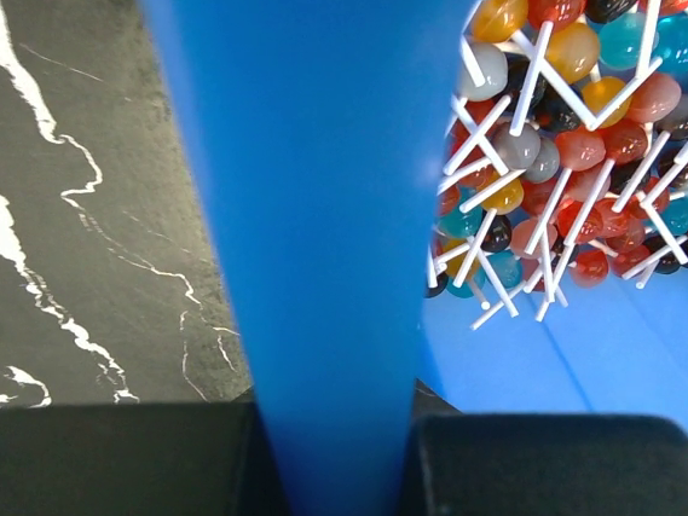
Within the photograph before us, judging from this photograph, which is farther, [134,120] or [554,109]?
[134,120]

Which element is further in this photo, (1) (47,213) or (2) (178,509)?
(1) (47,213)

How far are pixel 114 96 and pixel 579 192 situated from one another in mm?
162

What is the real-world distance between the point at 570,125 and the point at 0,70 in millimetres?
184

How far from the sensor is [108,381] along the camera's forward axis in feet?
0.769

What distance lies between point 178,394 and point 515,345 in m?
0.172

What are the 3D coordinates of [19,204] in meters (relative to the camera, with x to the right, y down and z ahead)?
(-0.122, -0.020, 0.180)

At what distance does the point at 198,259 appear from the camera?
20.3 centimetres

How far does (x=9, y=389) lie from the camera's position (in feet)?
0.751

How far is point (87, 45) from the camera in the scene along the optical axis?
154mm

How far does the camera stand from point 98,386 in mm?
235

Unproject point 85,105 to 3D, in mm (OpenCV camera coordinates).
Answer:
(-89, -52, 164)

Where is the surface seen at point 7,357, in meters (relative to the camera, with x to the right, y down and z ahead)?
(-0.155, 0.046, 0.218)

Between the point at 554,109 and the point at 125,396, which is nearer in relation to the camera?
the point at 554,109

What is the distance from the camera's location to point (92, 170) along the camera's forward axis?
0.176 m

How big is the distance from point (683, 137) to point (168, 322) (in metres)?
0.217

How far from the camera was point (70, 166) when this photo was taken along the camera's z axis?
174 mm

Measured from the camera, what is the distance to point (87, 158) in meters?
0.174

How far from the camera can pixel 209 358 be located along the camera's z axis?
0.771 feet

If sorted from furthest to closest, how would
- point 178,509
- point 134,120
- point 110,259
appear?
point 110,259, point 134,120, point 178,509

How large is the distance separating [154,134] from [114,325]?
9.5 cm

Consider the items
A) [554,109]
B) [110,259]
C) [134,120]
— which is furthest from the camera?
[110,259]

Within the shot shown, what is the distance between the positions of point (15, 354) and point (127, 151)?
119 mm
